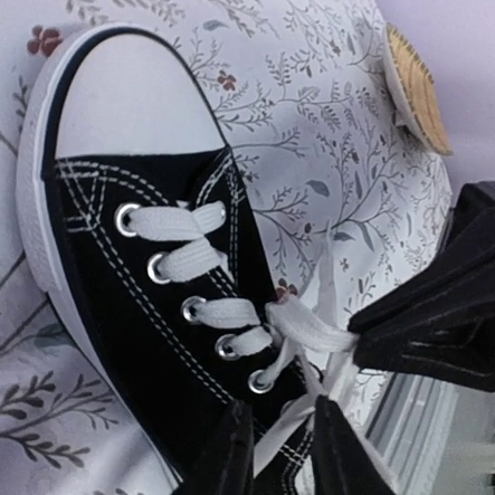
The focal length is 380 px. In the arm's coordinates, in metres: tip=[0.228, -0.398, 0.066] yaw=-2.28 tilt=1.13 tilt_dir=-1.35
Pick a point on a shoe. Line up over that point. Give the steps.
Shoe: at (142, 238)
Going straight down, the gripper lands at: (206, 404)
Offset right in the image ≈ -0.032 m
Offset up in the image ≈ 0.048 m
Image right, in the arm's axes = (cos(yaw), sin(yaw)) = (cos(-2.28), sin(-2.28)) = (-0.651, -0.759)
Image up, in the arm's axes = (-sin(yaw), cos(yaw)) = (0.759, -0.651)
Move = offset right · image right + offset up · image up = -0.032 · (-0.651, -0.759) + 0.048 · (0.759, -0.651) = (0.057, -0.007) m
Goal = tip + move = (0.228, -0.398) + (0.057, -0.007) = (0.285, -0.405) m
Length of the move = √(0.057² + (-0.007)²) = 0.057 m
Lined up already (within 0.02 m)? 0.057 ≥ 0.02, so no
